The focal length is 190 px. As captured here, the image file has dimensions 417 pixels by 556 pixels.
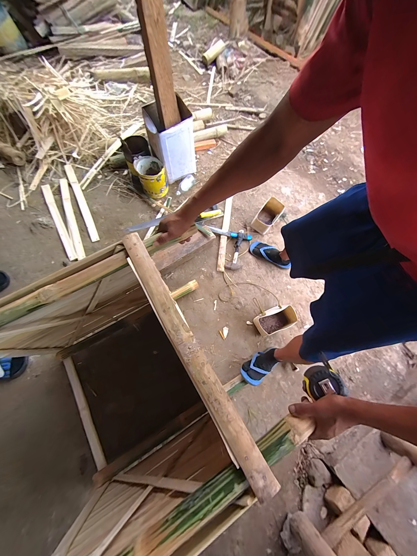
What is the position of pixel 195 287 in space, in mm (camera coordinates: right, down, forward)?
(-70, 51, 1059)

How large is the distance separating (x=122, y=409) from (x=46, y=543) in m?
0.506

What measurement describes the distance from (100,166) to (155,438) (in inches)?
64.59

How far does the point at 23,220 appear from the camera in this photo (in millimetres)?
1221

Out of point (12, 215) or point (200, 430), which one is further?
point (12, 215)

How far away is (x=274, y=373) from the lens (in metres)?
1.019

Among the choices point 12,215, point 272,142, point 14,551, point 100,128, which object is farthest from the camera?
point 100,128

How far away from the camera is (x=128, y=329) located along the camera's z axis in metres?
1.036

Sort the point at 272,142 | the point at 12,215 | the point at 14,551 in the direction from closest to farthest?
the point at 272,142
the point at 14,551
the point at 12,215

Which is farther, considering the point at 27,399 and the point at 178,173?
the point at 178,173

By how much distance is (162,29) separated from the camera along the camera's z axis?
2.479 feet

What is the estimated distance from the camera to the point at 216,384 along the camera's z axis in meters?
0.399

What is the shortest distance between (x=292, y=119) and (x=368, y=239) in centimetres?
36.9

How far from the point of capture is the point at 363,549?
31.81 inches

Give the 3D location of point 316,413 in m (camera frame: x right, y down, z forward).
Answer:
(0.219, 0.274, 0.393)

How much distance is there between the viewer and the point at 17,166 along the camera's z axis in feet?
4.385

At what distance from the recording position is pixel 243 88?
6.187 feet

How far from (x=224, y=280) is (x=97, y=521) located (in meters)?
1.014

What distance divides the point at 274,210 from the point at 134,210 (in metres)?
0.915

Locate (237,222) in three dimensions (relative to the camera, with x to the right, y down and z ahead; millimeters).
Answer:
(188, -362, 1260)

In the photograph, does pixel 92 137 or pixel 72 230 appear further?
pixel 92 137

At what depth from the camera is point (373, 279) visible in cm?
47.8

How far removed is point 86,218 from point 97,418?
112.8 centimetres
